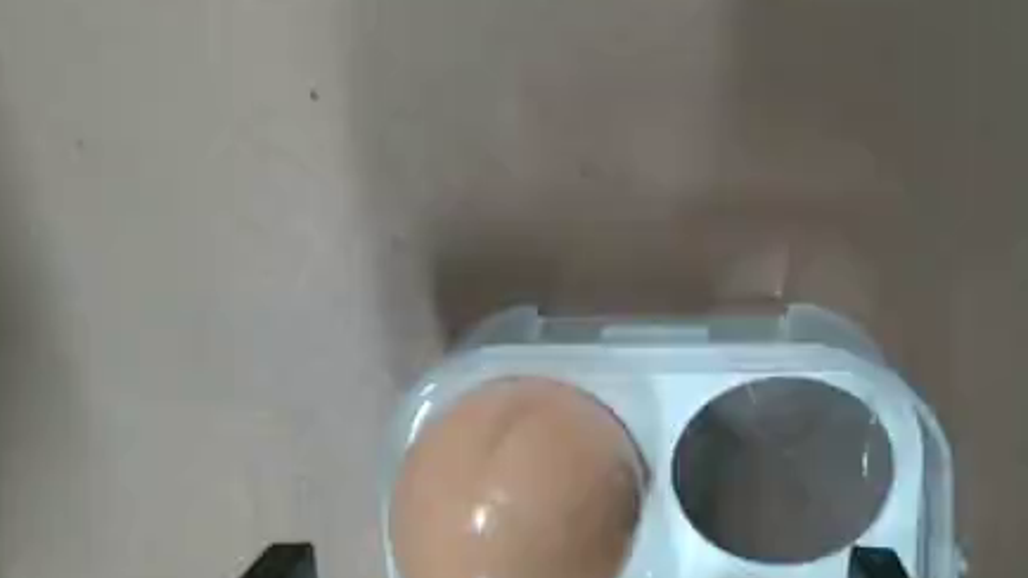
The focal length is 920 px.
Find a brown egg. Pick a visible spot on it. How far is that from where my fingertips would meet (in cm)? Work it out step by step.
Where the fingertips would meet: pixel (587, 564), depth ≈ 15.6 cm
Brown egg: pixel (519, 489), depth ≈ 14.9 cm
Ahead = object depth − fingertip depth = 14.9 − 15.6 = -0.7 cm
Right of the fingertips ≈ -1.1 cm
Down from the fingertips ≈ -1.5 cm
Total distance = √(ahead² + right² + down²) = √((-0.7)² + (-1.1)² + (-1.5)²) = 2.0 cm
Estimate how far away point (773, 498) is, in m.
0.187
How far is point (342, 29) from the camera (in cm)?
18.4
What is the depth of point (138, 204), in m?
0.196
